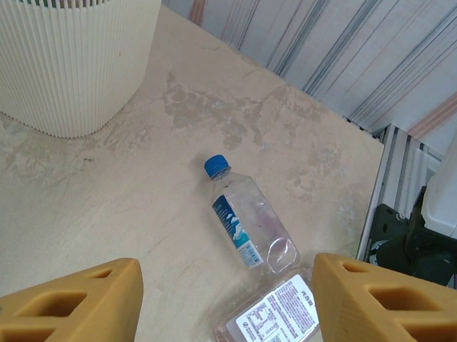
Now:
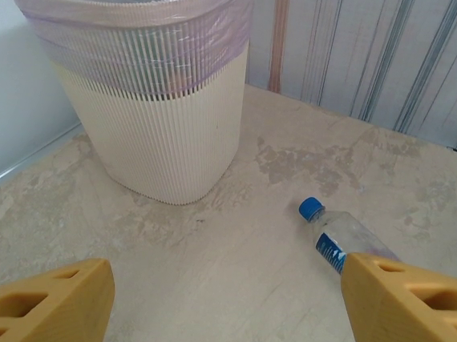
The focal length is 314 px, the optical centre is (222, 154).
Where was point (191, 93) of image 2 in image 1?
[87, 5]
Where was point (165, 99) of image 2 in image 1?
[50, 6]
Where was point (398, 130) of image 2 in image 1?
[306, 91]
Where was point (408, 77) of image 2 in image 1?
[328, 41]
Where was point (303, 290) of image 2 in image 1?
[190, 242]
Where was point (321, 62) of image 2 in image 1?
[250, 1]
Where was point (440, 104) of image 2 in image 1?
[348, 75]
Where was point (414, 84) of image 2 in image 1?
[331, 49]
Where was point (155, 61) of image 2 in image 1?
out of view
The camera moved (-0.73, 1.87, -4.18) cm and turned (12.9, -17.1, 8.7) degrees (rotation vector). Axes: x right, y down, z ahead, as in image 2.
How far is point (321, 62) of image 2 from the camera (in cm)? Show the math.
Match in image 1: (250, 1)
Lens distortion: small
Without the rotation = (250, 1) rotated by (-12.9, 17.1, -8.7) degrees = (325, 65)
Disparity in x = 325 - 321 = 4 px, too small to triangulate
Estimated depth ~ 67.3 cm
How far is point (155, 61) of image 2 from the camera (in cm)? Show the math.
Match in image 1: out of view, so can't triangulate
Estimated depth ~ 30.0 cm
